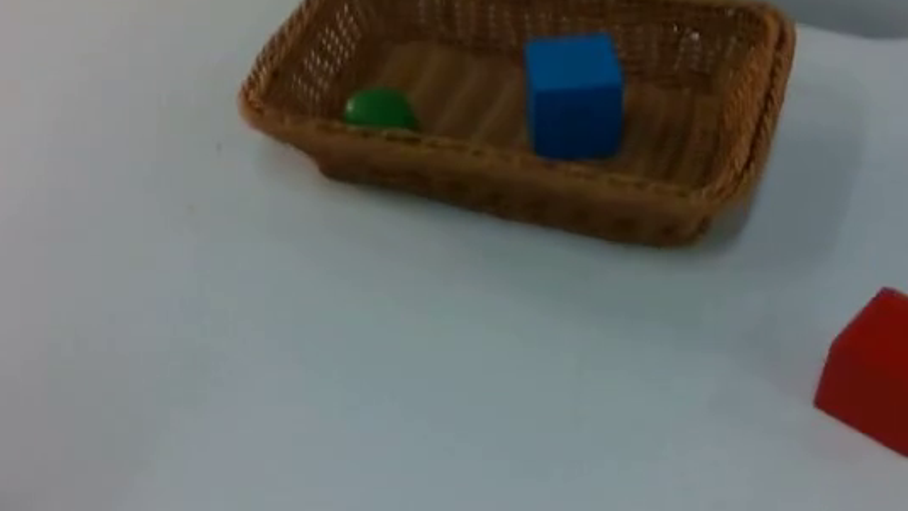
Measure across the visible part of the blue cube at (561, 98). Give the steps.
Actual span ≈ 5.1 cm
Edges: (529, 100), (622, 95)
Span in the image = √((622 − 529)² + (100 − 95)²) = 93 px
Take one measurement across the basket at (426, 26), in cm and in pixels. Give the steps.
Actual span ≈ 29.2 cm
Edges: (259, 57), (773, 133)
Span in the image = √((773 − 259)² + (133 − 57)²) = 520 px
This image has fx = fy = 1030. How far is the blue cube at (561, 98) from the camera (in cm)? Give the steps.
Distance = focal length × actual span ÷ span in the image = 1030 × 5.1 ÷ 93 = 56.5 cm
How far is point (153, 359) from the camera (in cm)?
52.7
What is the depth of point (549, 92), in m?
0.562
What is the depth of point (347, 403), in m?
0.503
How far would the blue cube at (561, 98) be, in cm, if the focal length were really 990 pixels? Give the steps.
Distance = focal length × actual span ÷ span in the image = 990 × 5.1 ÷ 93 = 54.3 cm
